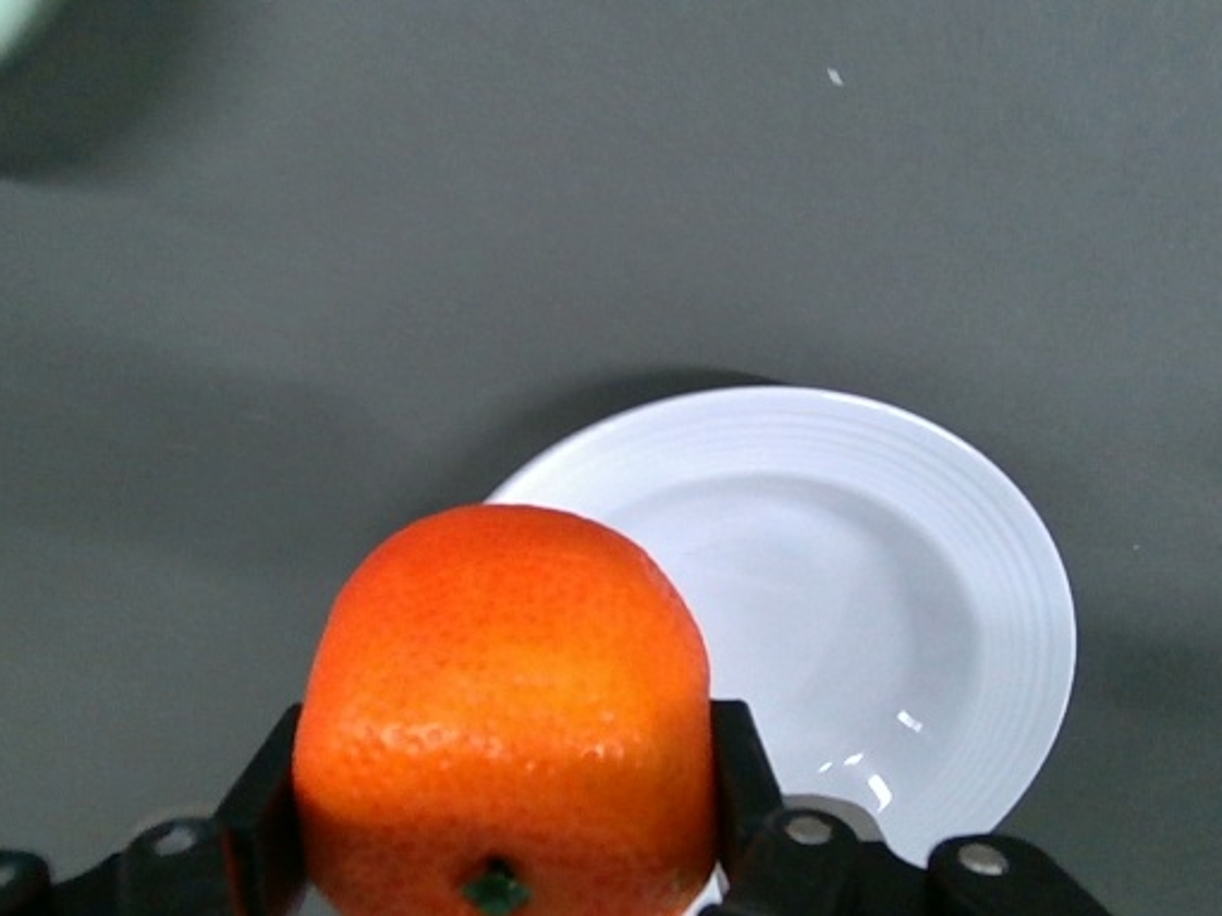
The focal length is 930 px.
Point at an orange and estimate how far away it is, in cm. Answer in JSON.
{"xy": [503, 773], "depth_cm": 12.0}
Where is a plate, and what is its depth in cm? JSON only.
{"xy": [857, 594], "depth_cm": 32.2}
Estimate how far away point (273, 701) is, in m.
0.350
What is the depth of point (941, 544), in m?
0.299
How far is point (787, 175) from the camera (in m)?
0.284
